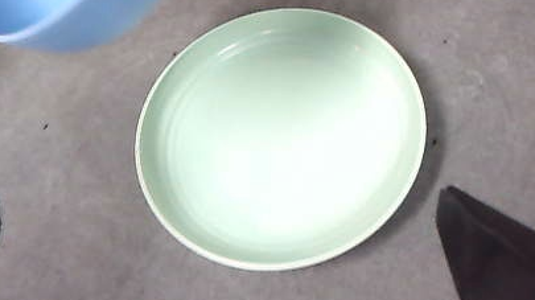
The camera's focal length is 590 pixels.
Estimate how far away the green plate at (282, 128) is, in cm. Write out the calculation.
Actual size ≈ 19.6 cm
Opposite edges: (136, 139), (424, 139)
Size in the image = 424 − 136 = 288 px
Depth = focal length × actual size / size in the image = 590 × 19.6 / 288 = 40.2 cm
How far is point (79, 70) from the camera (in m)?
0.512
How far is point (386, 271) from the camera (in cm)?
35.8
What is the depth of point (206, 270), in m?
0.387
